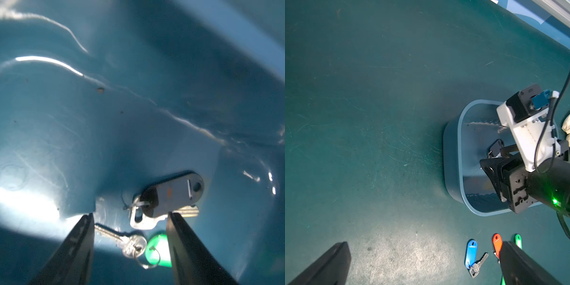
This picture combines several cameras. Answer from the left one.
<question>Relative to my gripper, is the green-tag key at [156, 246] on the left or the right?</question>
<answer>right</answer>
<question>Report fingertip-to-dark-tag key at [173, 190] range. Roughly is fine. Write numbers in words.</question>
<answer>four centimetres</answer>
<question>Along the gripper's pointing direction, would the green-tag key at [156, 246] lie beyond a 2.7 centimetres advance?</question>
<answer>no</answer>
